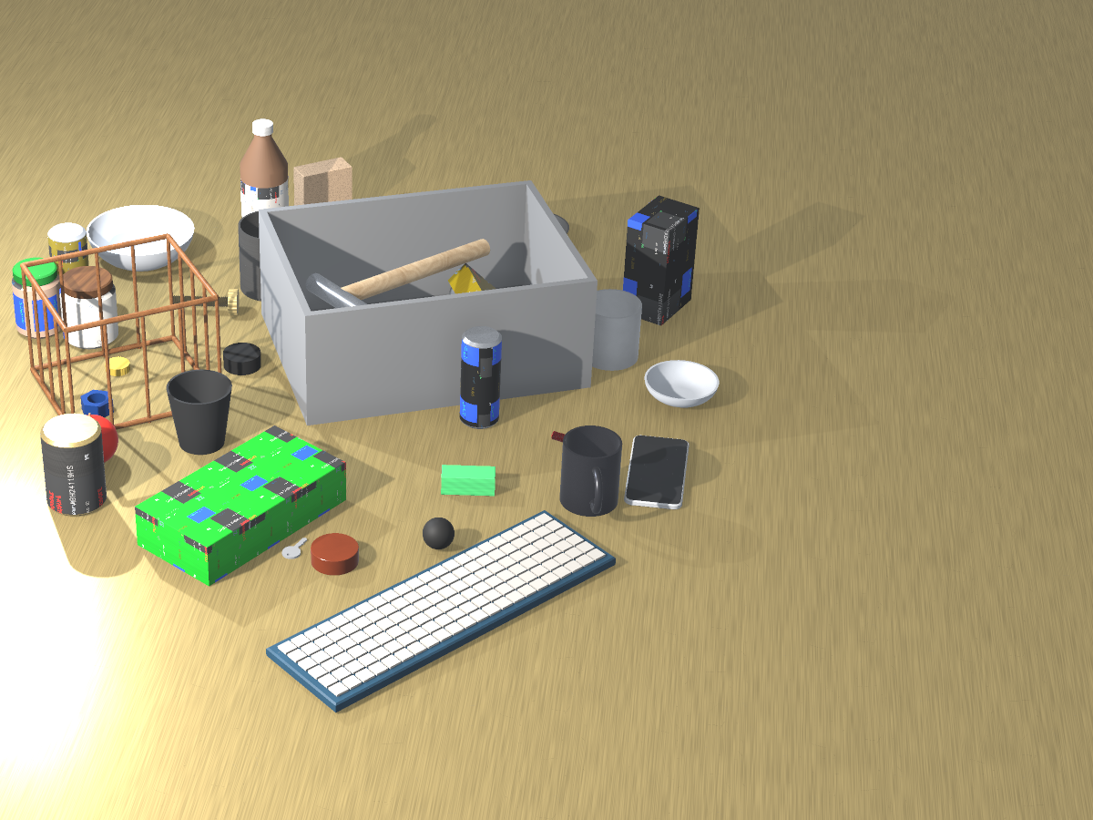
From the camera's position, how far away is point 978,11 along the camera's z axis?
4.270m

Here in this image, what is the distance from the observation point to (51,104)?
3.754 meters

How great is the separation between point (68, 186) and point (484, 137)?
690 mm

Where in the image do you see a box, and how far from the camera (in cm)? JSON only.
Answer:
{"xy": [240, 505], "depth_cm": 271.2}

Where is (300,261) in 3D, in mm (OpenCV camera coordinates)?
(-351, -212, 3170)

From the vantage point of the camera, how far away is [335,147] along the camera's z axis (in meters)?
3.666

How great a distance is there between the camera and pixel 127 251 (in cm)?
333.5

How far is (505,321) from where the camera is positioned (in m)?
2.979

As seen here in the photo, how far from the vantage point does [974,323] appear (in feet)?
10.742

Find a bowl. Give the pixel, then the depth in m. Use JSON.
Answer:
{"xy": [681, 383], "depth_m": 3.093}

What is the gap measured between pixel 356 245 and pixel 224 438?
1.345 feet

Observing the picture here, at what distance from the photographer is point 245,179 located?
3260 mm

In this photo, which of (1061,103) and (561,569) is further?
(1061,103)

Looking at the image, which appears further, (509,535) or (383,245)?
(383,245)

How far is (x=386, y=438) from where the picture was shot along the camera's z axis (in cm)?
295.4

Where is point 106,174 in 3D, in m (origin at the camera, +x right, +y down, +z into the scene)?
(-0.702, -0.375, 3.550)

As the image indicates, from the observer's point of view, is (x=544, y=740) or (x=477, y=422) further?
(x=477, y=422)

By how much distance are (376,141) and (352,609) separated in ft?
4.160

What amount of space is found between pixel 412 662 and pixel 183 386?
1.909 ft
